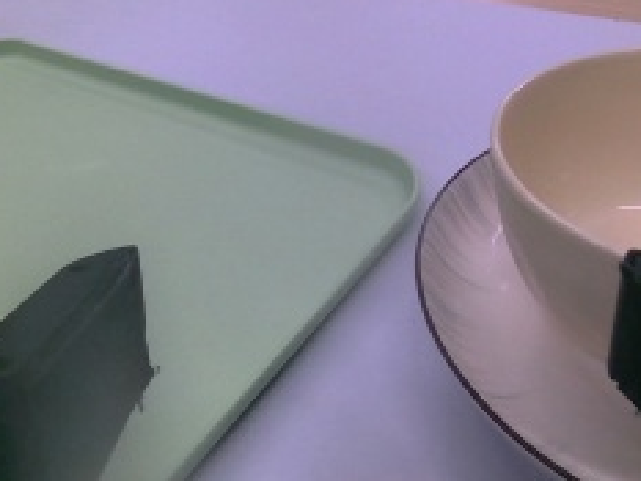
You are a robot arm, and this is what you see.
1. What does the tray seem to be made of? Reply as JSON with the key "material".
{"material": "plastic"}
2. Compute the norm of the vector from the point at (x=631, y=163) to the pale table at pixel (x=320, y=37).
Straight line: 0.257 metres.
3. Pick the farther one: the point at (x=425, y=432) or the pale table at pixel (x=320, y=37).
The pale table at pixel (x=320, y=37), by depth.
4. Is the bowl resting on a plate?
Yes, it is.
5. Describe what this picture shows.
A close view of a pale table with a light green tray on the left and a cream bowl on a dark-rimmed plate on the right, with dark gripper fingers at the edges.
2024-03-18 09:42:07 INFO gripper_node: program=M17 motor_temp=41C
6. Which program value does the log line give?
M17
